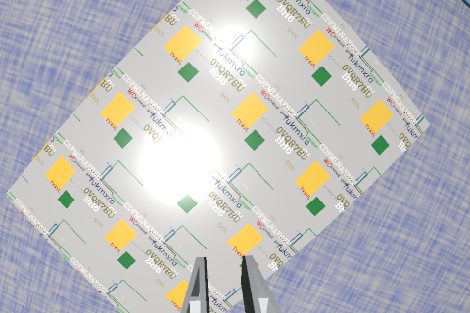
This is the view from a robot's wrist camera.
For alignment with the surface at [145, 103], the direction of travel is left.
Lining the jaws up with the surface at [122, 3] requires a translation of 5.6 centimetres left and 8.7 centimetres up.
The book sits 9.2 centimetres from the gripper's fingertips.
